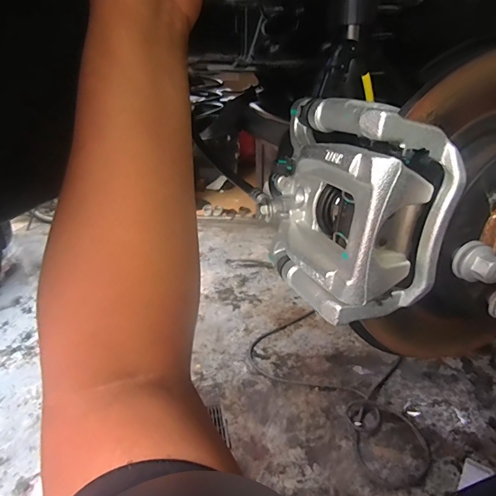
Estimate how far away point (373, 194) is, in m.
0.255
